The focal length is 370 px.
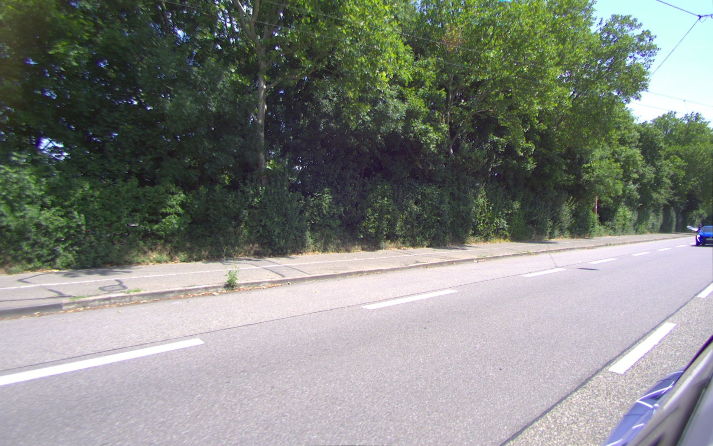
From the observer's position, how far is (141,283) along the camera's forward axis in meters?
7.83

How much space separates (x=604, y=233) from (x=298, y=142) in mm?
34673

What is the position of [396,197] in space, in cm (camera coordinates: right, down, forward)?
(209, -98, 1747)

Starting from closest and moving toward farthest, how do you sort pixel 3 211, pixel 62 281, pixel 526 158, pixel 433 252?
pixel 62 281, pixel 3 211, pixel 433 252, pixel 526 158

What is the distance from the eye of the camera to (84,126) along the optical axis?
10734 millimetres

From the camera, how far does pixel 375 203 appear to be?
53.1ft

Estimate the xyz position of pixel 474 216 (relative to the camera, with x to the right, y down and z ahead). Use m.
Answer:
(7.02, -0.13, 21.07)

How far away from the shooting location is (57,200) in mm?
9263

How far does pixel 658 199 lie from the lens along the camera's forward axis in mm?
47405

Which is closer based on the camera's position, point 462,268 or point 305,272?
point 305,272

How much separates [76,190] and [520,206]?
79.7 ft

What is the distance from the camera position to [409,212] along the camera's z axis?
1762 cm

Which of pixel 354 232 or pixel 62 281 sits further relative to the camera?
pixel 354 232

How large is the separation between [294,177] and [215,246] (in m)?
3.91

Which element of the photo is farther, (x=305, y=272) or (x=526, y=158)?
(x=526, y=158)

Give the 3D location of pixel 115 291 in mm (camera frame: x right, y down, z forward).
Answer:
(-4550, 1349, 7106)

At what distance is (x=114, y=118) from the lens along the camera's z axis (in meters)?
10.4

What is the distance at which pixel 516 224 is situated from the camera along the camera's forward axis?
80.5 feet

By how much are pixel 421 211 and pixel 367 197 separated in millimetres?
3590

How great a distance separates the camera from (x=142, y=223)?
10.6m

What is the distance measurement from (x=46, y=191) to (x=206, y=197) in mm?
3915

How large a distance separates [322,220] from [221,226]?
3947 millimetres

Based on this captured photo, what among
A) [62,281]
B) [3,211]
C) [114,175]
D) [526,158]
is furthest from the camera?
[526,158]
